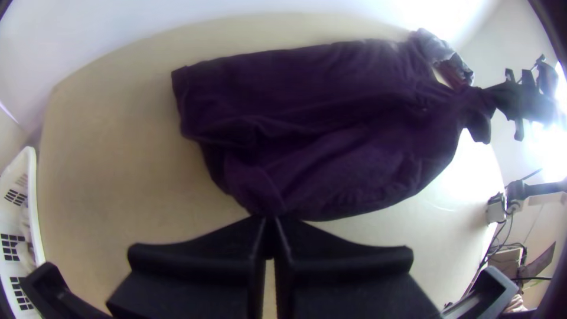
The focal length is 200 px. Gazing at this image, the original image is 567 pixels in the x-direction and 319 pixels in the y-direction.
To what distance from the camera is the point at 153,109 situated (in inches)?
9.71

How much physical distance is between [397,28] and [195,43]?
0.661 m

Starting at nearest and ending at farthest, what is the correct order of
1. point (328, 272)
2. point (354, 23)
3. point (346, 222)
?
point (328, 272), point (346, 222), point (354, 23)

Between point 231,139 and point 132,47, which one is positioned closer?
point 231,139

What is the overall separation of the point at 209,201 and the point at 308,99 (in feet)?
0.617

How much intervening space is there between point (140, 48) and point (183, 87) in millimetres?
181

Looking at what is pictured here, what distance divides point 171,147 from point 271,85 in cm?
15.8

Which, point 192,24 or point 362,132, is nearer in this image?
point 362,132

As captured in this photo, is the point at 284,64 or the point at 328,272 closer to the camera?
the point at 328,272

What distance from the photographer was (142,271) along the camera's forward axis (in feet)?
0.128

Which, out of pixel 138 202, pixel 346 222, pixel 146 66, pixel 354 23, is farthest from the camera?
pixel 354 23

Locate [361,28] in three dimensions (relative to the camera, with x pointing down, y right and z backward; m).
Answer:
(-0.362, 0.246, -0.417)

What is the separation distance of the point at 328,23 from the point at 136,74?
0.430m

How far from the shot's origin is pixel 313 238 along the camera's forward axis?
6.3 centimetres

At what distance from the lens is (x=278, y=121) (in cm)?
25.1

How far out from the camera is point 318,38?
1.173ft

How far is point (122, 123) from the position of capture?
23.2cm

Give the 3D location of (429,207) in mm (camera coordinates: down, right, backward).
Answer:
(75, 276, -264)

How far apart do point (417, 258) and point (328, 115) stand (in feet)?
0.869

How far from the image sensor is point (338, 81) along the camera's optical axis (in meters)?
0.293

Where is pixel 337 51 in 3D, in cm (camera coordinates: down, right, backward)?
(-20.9, 12.7, -32.2)

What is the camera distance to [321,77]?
29.1 centimetres

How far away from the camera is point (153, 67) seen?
272 millimetres
